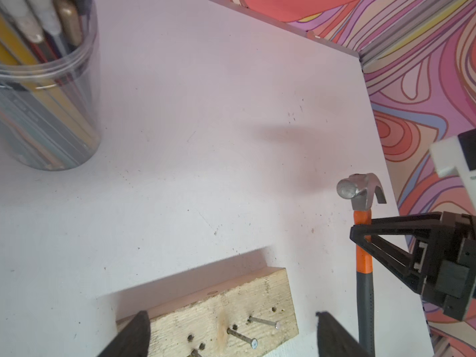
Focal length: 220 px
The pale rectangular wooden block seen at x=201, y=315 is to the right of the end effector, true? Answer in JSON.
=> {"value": false}
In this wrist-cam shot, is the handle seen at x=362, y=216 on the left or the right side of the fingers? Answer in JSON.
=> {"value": "right"}
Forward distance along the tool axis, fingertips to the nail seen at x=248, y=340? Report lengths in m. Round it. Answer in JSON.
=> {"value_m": 0.07}
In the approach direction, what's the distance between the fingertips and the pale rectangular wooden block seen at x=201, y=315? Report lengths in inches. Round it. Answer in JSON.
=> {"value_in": 4}
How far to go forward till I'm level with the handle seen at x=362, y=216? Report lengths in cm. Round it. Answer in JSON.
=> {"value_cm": 17}
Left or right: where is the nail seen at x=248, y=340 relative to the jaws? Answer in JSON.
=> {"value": "right"}
